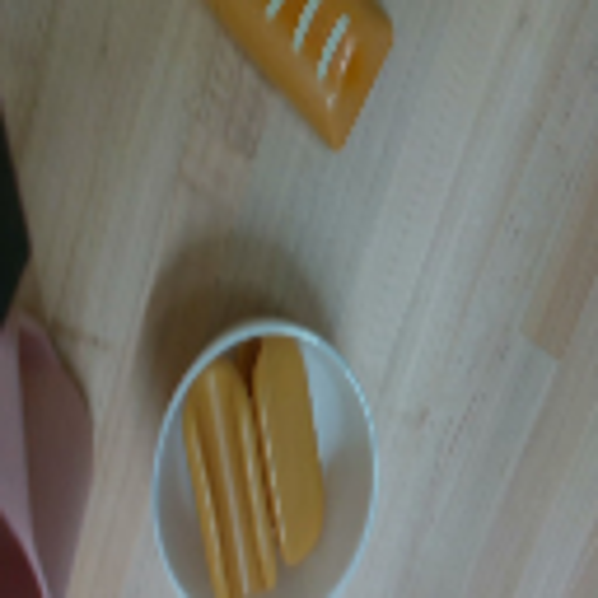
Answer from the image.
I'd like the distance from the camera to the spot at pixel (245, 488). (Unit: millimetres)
Roughly 282mm from the viewpoint.
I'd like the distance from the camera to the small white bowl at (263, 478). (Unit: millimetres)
Roughly 289mm from the viewpoint.
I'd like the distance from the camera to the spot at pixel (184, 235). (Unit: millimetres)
Roughly 286mm from the viewpoint.
